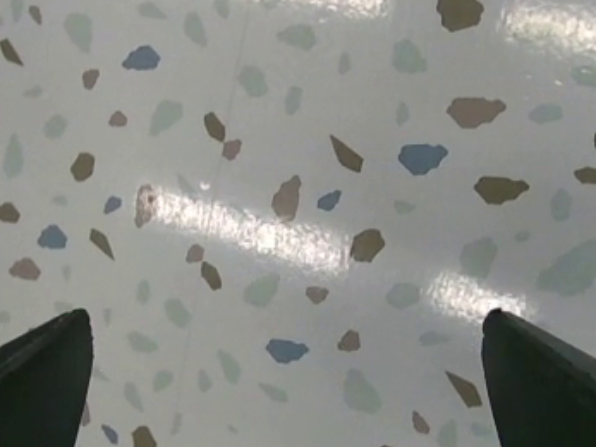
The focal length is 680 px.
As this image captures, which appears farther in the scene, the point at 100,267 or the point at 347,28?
the point at 100,267

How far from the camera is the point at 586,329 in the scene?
24.9 centimetres

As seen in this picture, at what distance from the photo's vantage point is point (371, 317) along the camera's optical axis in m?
0.281

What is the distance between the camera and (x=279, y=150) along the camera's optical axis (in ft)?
0.943

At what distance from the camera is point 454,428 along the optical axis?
0.273 m

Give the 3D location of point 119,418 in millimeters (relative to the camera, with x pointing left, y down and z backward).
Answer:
(91, 99, -338)

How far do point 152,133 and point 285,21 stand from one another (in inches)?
3.17

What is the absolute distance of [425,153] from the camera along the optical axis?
0.264 m

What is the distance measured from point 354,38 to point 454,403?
0.496 feet

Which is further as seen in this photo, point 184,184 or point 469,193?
point 184,184

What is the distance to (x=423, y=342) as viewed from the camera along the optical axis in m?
0.274

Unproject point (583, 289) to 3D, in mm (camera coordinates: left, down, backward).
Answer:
(-105, 24, -248)

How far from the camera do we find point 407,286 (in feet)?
0.897

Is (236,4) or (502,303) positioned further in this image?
(236,4)

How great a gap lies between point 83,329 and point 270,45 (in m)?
0.175

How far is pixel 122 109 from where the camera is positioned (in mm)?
314

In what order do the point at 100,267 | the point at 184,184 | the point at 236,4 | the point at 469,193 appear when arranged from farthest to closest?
the point at 100,267
the point at 184,184
the point at 236,4
the point at 469,193

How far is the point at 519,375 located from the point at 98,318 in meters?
0.254

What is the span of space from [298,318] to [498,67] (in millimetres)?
131

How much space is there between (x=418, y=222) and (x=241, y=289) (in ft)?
0.281

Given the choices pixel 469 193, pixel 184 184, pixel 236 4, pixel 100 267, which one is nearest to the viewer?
pixel 469 193

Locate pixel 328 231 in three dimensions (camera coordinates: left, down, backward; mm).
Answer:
(-13, 3, -283)

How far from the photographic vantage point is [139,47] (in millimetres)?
307
